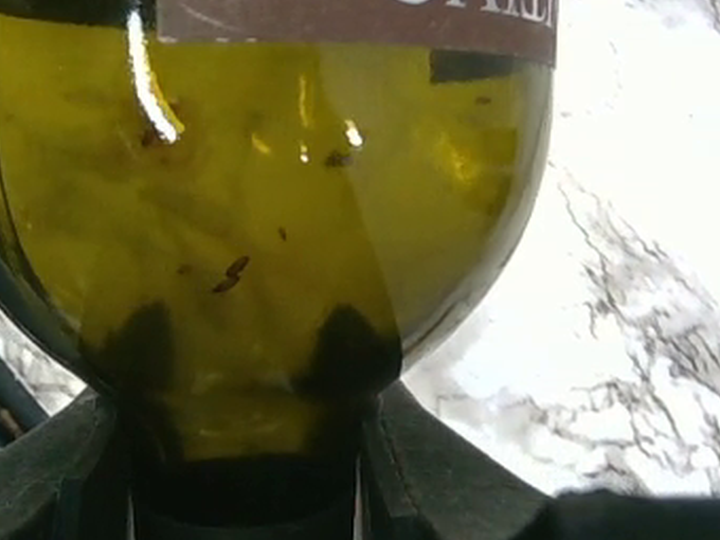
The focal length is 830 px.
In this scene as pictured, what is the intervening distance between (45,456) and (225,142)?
4.3 cm

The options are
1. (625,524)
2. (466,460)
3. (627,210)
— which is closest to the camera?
(625,524)

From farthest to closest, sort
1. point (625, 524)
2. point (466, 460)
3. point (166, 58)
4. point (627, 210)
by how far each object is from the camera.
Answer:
point (627, 210) → point (466, 460) → point (166, 58) → point (625, 524)

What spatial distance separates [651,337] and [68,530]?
26.4 centimetres

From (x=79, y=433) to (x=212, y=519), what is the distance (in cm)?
1.9

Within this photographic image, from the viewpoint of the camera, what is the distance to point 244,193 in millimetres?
75

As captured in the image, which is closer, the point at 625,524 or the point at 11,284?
the point at 625,524

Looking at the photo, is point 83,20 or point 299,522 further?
point 299,522

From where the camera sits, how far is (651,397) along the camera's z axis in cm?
31.3

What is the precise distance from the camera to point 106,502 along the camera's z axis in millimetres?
95

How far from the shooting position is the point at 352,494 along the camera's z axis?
4.26 inches

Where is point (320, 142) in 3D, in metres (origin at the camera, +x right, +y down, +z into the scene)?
(-0.003, -0.011, 0.072)

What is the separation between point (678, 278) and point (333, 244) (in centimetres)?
25.3

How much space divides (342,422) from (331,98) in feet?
0.140

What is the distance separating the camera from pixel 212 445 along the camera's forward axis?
0.094 m

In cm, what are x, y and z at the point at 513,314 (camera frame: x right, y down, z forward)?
(5.4, 1.6, 30.3)

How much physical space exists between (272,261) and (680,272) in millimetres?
256

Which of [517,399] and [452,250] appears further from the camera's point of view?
[517,399]

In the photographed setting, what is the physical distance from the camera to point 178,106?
0.232 ft

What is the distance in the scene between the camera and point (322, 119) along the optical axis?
7.1cm

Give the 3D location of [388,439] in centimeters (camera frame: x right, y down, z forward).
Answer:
(0.3, 1.9, 9.7)

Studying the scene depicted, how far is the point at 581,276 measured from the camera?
0.987 ft

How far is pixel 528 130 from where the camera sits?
3.40 inches
